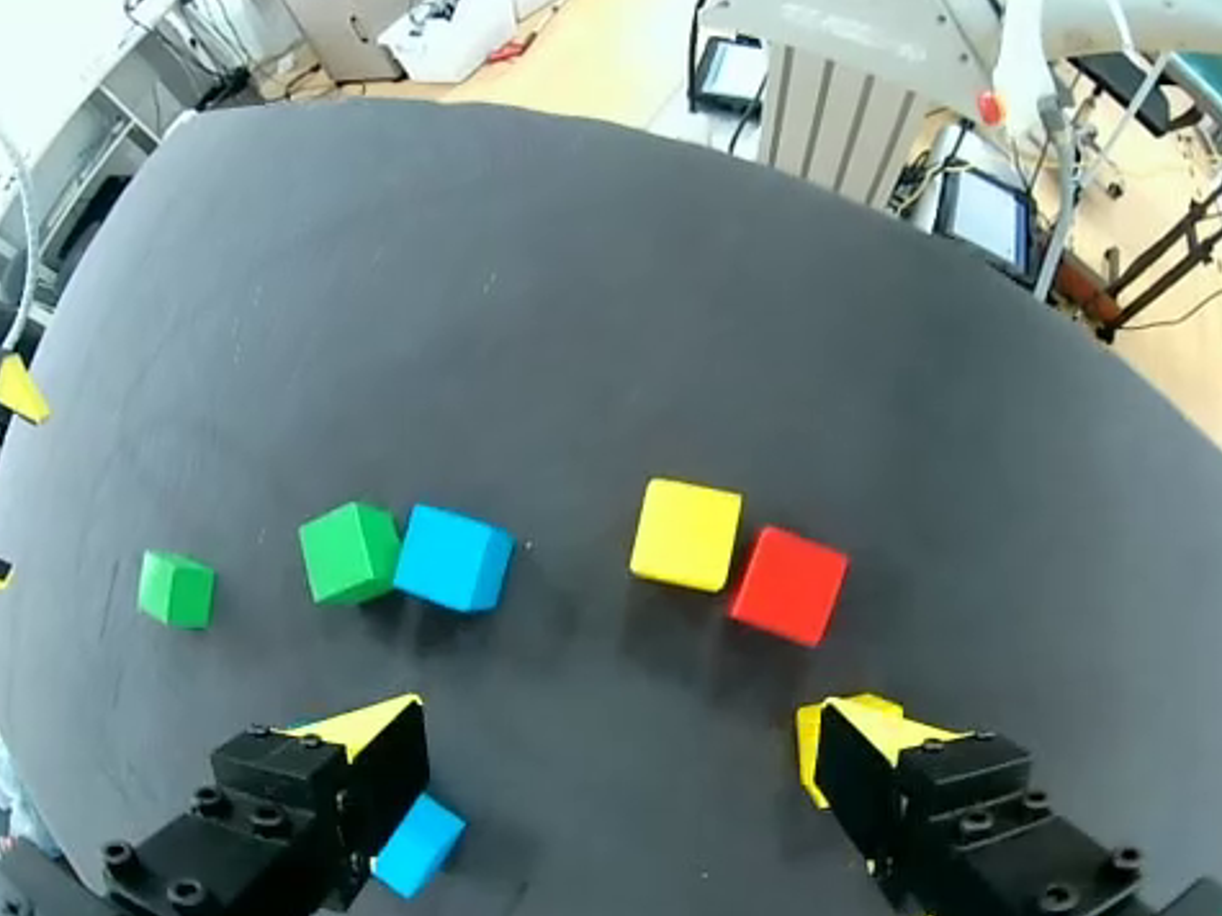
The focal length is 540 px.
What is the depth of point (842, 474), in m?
0.197
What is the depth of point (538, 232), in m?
0.232
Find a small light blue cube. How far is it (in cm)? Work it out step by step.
Location: (454, 554)
Edge pixels: (440, 606), (465, 517)
Apparent span = √((465 - 440)² + (606 - 517)²) = 92 px
Actual span ≈ 3.1 cm
Depth = focal length × actual span / apparent span = 540 × 3.1 / 92 = 18.2 cm
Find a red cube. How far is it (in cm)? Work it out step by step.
Location: (791, 580)
Edge pixels: (773, 631), (807, 541)
Apparent span = √((807 - 773)² + (631 - 541)²) = 96 px
Actual span ≈ 3.0 cm
Depth = focal length × actual span / apparent span = 540 × 3.0 / 96 = 16.9 cm
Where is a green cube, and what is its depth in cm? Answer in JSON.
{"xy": [173, 587], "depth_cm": 19.1}
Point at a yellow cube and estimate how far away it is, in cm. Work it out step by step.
Location: (688, 523)
Edge pixels: (676, 582), (697, 484)
Apparent span = √((697 - 676)² + (582 - 484)²) = 100 px
Actual span ≈ 3.2 cm
Depth = focal length × actual span / apparent span = 540 × 3.2 / 100 = 17.3 cm
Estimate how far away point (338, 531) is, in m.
0.182
